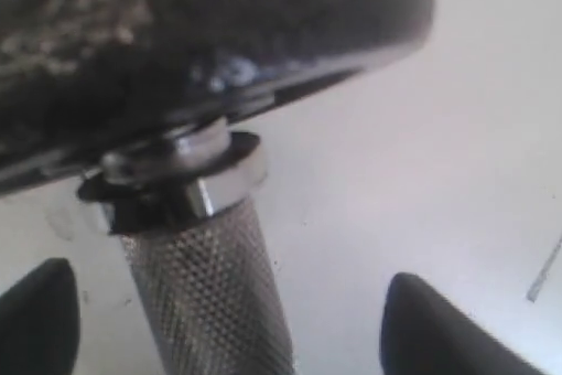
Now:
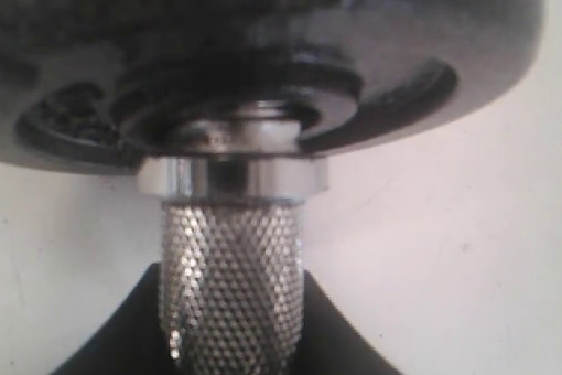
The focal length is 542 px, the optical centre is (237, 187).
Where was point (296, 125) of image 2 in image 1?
moved
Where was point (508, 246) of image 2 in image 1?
out of view
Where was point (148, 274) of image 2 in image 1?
on the gripper
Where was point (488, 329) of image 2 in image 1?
out of view
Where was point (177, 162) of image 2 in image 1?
moved
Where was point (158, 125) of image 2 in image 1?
moved
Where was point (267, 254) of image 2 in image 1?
moved
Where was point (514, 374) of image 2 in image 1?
out of view
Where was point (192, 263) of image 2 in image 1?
moved
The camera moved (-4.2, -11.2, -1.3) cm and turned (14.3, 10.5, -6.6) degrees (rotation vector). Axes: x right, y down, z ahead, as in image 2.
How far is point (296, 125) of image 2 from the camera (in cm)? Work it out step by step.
Same point in image 1: it moved, so can't triangulate
Depth by eye ~ 8.2 cm
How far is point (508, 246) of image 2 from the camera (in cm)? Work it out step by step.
Same point in image 1: out of view, so can't triangulate
Depth by eye ~ 20.6 cm
